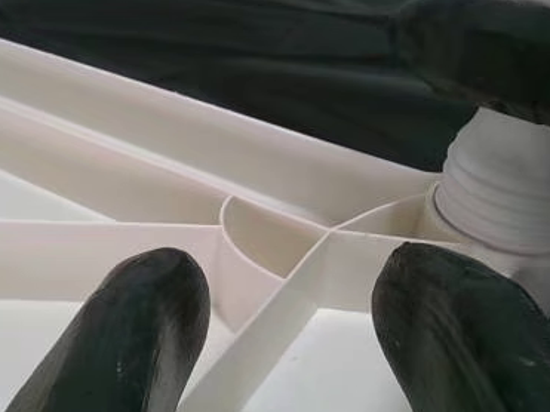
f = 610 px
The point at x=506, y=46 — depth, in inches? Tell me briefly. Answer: From where the picture was taken, the point at x=506, y=46 is about 5.3 inches away.
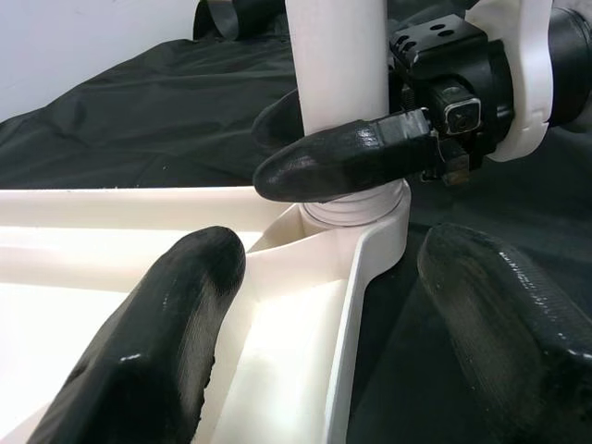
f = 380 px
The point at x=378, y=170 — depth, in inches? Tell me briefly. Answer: From where the picture was taken, the point at x=378, y=170 is about 5.0 inches away.
